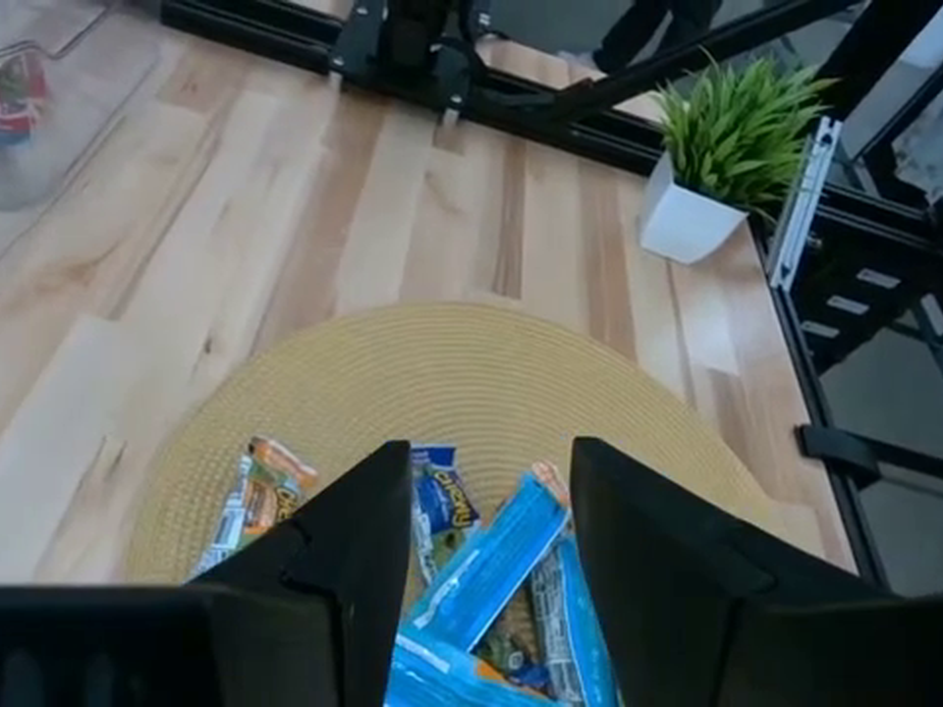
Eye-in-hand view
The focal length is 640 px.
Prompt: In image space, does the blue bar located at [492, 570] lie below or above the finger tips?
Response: In the frame, the blue bar located at [492, 570] is below the finger tips.

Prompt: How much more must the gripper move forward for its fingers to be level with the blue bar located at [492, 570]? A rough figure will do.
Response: The along-axis distance from the fingertips to the blue bar located at [492, 570] works out to 6 inches.

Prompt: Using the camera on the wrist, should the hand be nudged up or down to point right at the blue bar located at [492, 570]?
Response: To line up on the blue bar located at [492, 570], the camera view shows the gripper should go down.

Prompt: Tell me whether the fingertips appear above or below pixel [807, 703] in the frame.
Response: In the frame, the fingertips are above pixel [807, 703].

